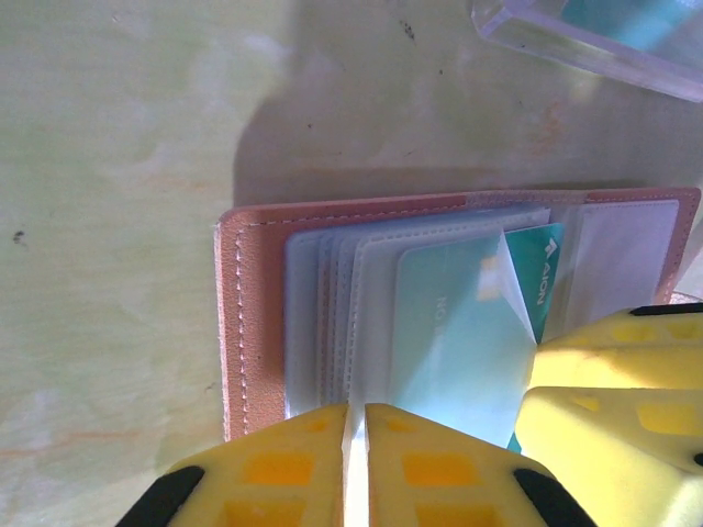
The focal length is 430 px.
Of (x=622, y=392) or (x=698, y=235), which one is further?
(x=698, y=235)

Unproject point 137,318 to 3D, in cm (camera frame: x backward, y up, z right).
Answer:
(-7.8, -1.0, -3.9)

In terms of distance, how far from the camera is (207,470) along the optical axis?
2.52 inches

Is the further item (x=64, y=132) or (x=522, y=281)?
(x=522, y=281)

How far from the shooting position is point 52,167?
0.065 metres

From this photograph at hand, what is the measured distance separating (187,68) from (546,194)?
0.092 metres

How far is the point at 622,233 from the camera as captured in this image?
0.132 m

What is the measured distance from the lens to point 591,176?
12.9 cm

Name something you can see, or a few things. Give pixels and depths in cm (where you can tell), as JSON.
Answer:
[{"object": "paler teal card", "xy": [450, 329], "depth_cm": 9.7}, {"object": "clear plastic tray", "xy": [615, 38]}]

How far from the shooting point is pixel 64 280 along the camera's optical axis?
7.1 centimetres

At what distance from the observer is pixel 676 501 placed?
7.2 centimetres

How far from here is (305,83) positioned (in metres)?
0.080

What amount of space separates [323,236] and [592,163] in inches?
3.66

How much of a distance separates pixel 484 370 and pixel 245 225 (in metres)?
0.069

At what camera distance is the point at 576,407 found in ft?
0.305

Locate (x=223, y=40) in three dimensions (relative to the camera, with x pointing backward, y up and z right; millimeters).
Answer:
(-71, 37, -21)

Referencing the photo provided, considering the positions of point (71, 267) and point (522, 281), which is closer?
point (71, 267)

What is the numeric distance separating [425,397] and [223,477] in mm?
52
